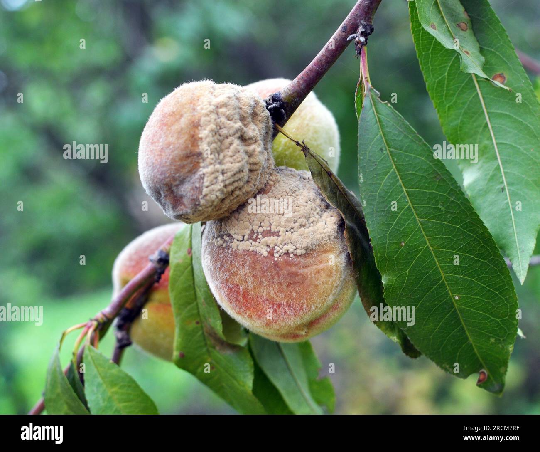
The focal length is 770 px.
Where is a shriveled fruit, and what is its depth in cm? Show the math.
Position in the image: (281, 261)
Edge pixels: (276, 169), (288, 340)
Apparent size = sqrt((288 - 276)^2 + (340 - 169)^2) = 171 px
Real size: about 5.4 cm
Depth = focal length * real size / apparent size = 770 * 5.4 / 171 = 24.3 cm
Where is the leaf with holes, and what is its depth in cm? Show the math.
Position in the image: (433, 250)
Edge pixels: (366, 93), (496, 391)
Apparent size = sqrt((496 - 366)^2 + (391 - 93)^2) = 325 px
Real size: about 10.2 cm
Depth = focal length * real size / apparent size = 770 * 10.2 / 325 = 24.2 cm
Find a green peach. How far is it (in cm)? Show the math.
Position in the image: (158, 297)
Edge pixels: (142, 233), (156, 356)
Apparent size = sqrt((156 - 142)^2 + (356 - 233)^2) = 124 px
Real size: about 5.4 cm
Depth = focal length * real size / apparent size = 770 * 5.4 / 124 = 33.5 cm
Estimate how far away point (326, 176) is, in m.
0.25
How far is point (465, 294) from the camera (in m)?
0.24
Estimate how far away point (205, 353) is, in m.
0.29
